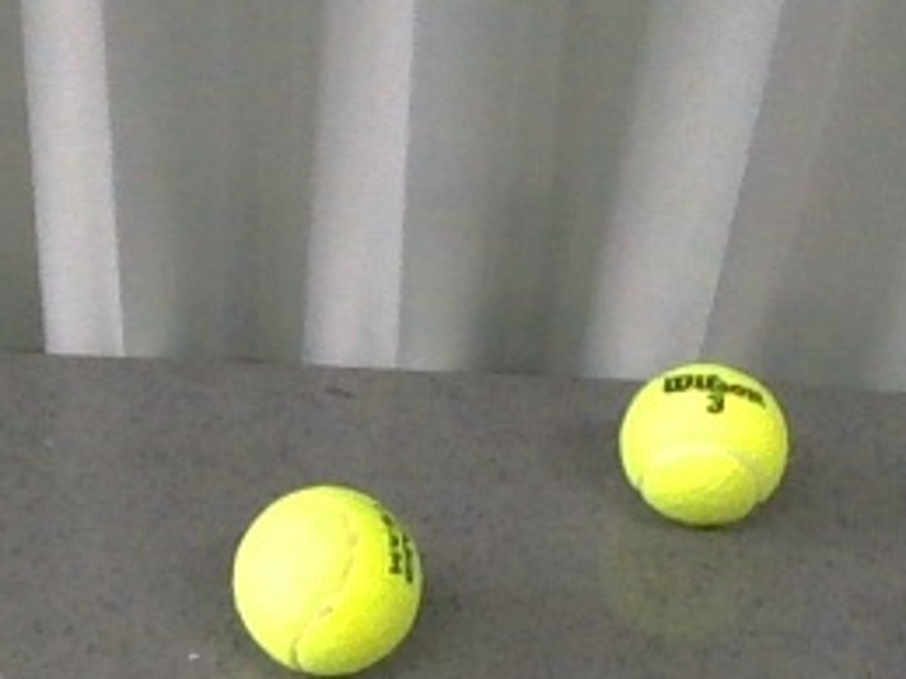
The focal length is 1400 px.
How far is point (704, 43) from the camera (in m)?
0.619
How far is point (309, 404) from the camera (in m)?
0.678
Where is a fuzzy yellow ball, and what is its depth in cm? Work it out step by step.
Pixel: (701, 432)
Edges: (630, 406), (777, 479)
Size in pixels = √((777 − 630)² + (479 − 406)²) = 164 px
True size ≈ 6.8 cm
Depth = focal length × true size ÷ size in pixels = 1400 × 6.8 ÷ 164 = 58.0 cm
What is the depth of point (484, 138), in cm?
64.6
